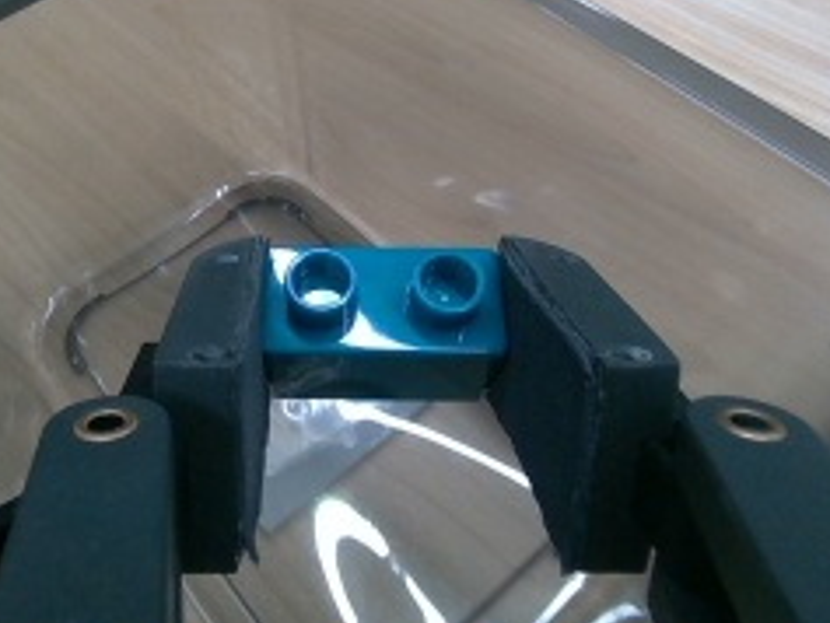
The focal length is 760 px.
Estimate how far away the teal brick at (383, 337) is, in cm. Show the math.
Physical span ≈ 2.1 cm
Edge pixels: (383, 250), (383, 397)
Apparent span = 397 − 250 = 147 px
Distance from the camera = focal length × physical span ÷ apparent span = 760 × 2.1 ÷ 147 = 10.9 cm
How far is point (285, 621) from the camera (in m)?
0.216
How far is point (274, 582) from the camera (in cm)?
22.3
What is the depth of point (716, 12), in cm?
34.8
